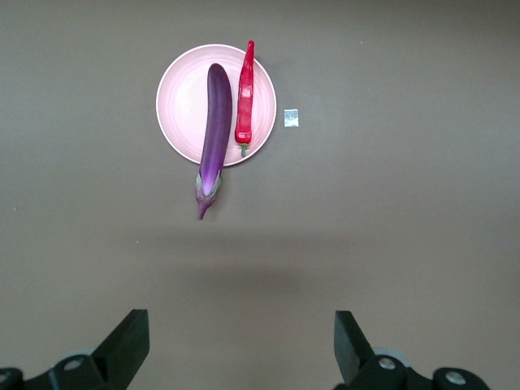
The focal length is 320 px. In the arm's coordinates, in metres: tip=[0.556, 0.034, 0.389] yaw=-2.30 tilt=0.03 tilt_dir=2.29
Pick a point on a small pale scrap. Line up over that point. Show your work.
Small pale scrap: at (289, 114)
Spot straight below the gripper: (257, 207)
Error right in the picture ≈ 0.059 m
Error up in the picture ≈ 0.160 m
Picture right, in the arm's axes = (cos(yaw), sin(yaw)) = (cos(-2.30), sin(-2.30)) = (-0.666, -0.746)
Picture up, in the arm's axes = (-sin(yaw), cos(yaw)) = (0.746, -0.666)
Move = error right × picture right + error up × picture up = 0.059 × (-0.666, -0.746) + 0.160 × (0.746, -0.666) = (0.080, -0.151) m
New position = tip + move = (0.556, 0.034) + (0.080, -0.151) = (0.636, -0.117) m
Length of the move = √(0.080² + (-0.151)²) = 0.171 m
Lined up before moving (within 0.02 m)? 0.171 ≥ 0.02, so no
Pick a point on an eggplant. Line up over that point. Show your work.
Eggplant: at (219, 87)
Spot straight below the gripper: (257, 207)
Error right in the picture ≈ -0.053 m
Error up in the picture ≈ 0.196 m
Picture right, in the arm's axes = (cos(yaw), sin(yaw)) = (cos(-2.30), sin(-2.30)) = (-0.666, -0.746)
Picture up, in the arm's axes = (-sin(yaw), cos(yaw)) = (0.746, -0.666)
Move = error right × picture right + error up × picture up = -0.053 × (-0.666, -0.746) + 0.196 × (0.746, -0.666) = (0.182, -0.091) m
New position = tip + move = (0.556, 0.034) + (0.182, -0.091) = (0.738, -0.057) m
Length of the move = √(0.182² + (-0.091)²) = 0.203 m
Lined up before moving (within 0.02 m)? 0.203 ≥ 0.02, so no
